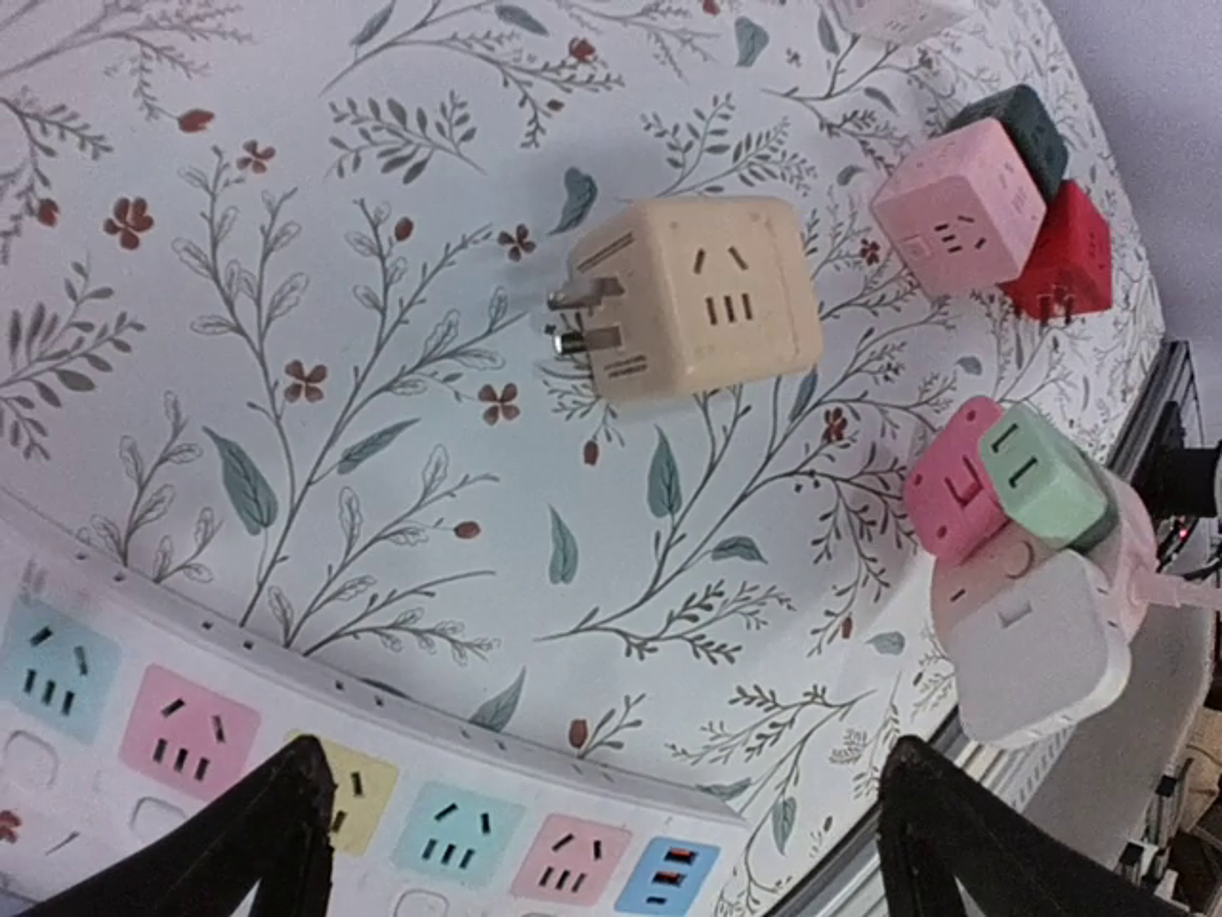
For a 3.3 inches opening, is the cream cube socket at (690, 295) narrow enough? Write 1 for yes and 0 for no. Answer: 1
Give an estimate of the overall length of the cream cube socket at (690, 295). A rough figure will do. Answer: 3 inches
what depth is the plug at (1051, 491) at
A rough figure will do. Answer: 7 inches
